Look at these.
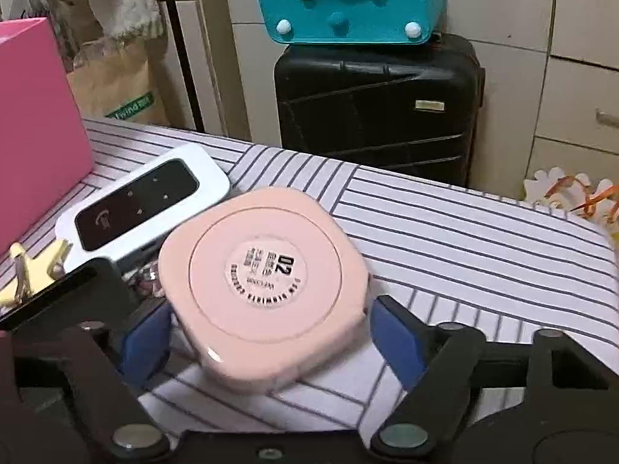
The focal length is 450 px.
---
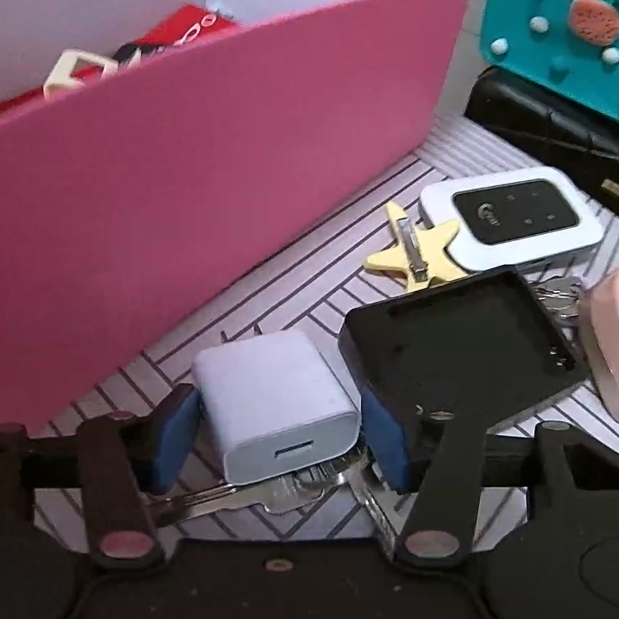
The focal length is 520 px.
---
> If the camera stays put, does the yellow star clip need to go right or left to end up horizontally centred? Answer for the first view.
Right
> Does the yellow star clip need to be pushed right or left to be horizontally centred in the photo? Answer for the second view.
Left
